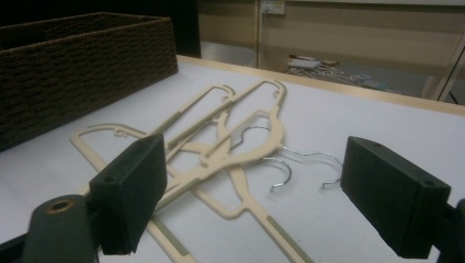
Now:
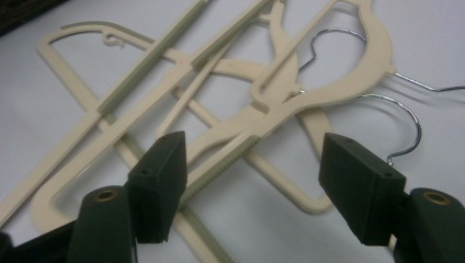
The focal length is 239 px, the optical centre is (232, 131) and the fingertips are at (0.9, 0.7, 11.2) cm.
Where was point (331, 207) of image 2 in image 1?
[240, 214]
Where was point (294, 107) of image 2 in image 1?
[223, 164]
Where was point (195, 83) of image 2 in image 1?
[169, 155]
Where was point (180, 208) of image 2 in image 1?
[151, 216]
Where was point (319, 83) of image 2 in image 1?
[241, 152]
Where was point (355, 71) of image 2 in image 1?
[261, 145]
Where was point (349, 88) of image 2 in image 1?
[256, 153]
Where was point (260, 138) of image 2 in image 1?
[201, 179]
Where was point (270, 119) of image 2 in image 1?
[208, 170]
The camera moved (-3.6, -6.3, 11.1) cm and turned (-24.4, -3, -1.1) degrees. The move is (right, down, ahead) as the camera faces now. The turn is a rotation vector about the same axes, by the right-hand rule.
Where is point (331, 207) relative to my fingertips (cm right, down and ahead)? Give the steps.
Match in image 1: (240, 214)
Lens distortion: small
Corrected for the turn = (240, 214) rotated by (24.4, 3, 1.1) degrees = (251, 109)
Shift in y = 109 - 207 = -98 px
Pixels from centre = 109 - 131 = -22 px
Depth = (focal length * move down - pixels from centre * move ahead) / shift = (239 * (-6.3) - (-22) * 11.1) / (-98) = (-1505.7 - (-244.2)) / (-98) = -1261.5 / (-98) = 12.9 cm
Right of the camera = (x - centre x) * depth / focal length = (331 - 232) * 12.9 / 239 = 5.3 cm
Down from the camera = (y - centre y) * depth / focal length = (207 - 131) * 12.9 / 239 = 4.1 cm
From the fingertips = (right, down, depth) - fingertips = (5.3, 4.1, 12.9) - (0.9, 0.7, 11.2) = (4.4, 3.4, 1.7) cm
If I closed now, would that point be between the fingertips? no
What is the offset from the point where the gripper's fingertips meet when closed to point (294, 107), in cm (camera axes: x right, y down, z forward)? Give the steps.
Match in image 1: (223, 164)
Lens distortion: small
Corrected for the turn = (223, 164) rotated by (24.4, 3, 1.1) degrees = (236, 60)
Shift in x = 236 - 294 = -58 px
Pixels from centre = 236 - 232 = 4 px
Depth = (focal length * move right - pixels from centre * move ahead) / shift = (239 * (-3.6) - 4 * 11.1) / (-58) = (-860.4 - 44.4) / (-58) = -904.8 / (-58) = 15.6 cm
Right of the camera = (x - centre x) * depth / focal length = (294 - 232) * 15.6 / 239 = 4.0 cm
Down from the camera = (y - centre y) * depth / focal length = (107 - 131) * 15.6 / 239 = -1.6 cm
From the fingertips = (right, down, depth) - fingertips = (4.0, -1.6, 15.6) - (0.9, 0.7, 11.2) = (3.1, -2.3, 4.4) cm
If I closed now, would that point be between the fingertips? no
